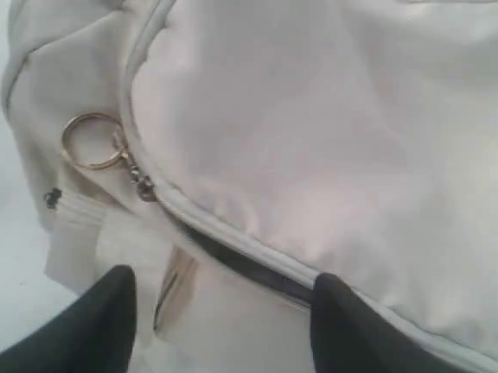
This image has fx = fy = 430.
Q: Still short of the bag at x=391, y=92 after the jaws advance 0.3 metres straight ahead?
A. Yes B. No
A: B. No
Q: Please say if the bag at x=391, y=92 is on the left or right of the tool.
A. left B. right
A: B. right
